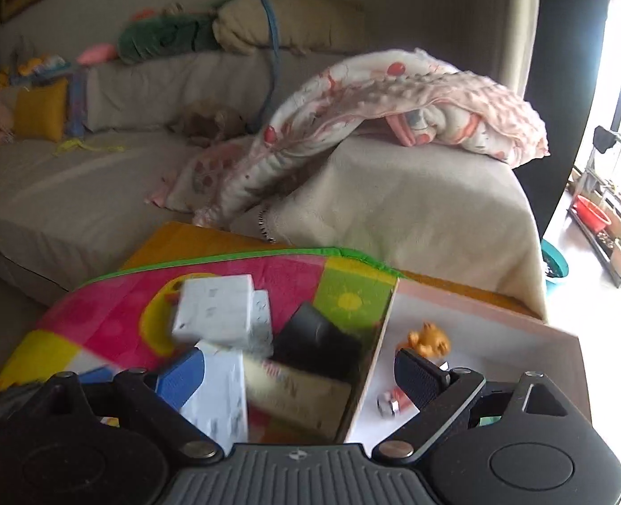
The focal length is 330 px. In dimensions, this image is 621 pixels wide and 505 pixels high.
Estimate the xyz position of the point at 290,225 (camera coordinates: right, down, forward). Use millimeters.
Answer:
(-23, -31, 391)

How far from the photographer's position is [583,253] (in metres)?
1.583

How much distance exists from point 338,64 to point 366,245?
0.257 metres

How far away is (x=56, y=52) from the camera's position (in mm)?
1119

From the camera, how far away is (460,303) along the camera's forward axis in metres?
0.268

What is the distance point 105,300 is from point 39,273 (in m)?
0.615

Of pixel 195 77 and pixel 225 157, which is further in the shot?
pixel 195 77

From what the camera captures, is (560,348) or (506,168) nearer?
(560,348)

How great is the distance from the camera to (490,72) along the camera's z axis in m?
0.532

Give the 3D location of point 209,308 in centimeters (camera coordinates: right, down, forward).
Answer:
(-9.0, 4.9, 28.7)

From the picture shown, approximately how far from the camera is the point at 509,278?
0.359 metres

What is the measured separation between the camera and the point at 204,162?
2.152ft

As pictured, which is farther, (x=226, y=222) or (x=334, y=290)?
(x=226, y=222)

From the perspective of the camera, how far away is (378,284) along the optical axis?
1.221ft

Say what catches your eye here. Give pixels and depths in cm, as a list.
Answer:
- beige sofa (70,185): 68.4 cm
- pink box (375,355): 21.5 cm
- orange toy (427,339): 26.8 cm
- white boxes (217,314): 28.2 cm
- pink patterned blanket (383,101): 33.9 cm

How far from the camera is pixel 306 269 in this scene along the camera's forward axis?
381 mm

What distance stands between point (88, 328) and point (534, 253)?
49.9 centimetres

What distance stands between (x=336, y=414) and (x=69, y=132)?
1.468 metres
